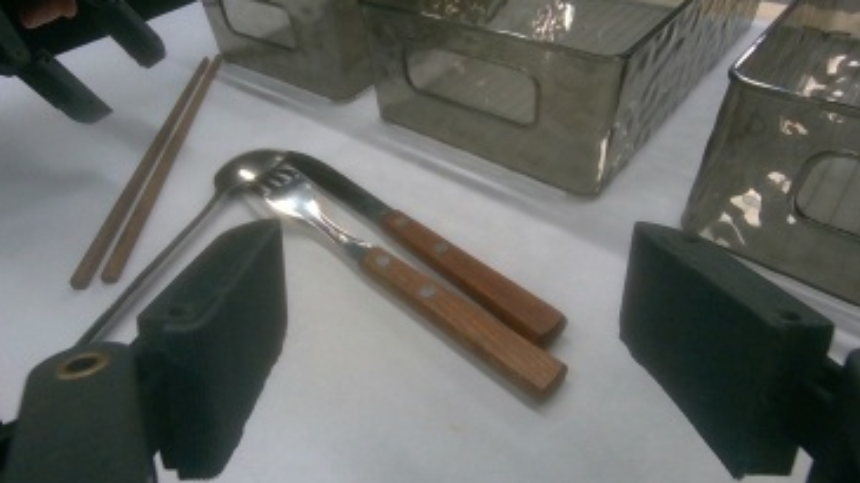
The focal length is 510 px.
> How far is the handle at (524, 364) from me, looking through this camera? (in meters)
0.182
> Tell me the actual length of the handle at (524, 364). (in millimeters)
97
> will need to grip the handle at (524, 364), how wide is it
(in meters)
0.015
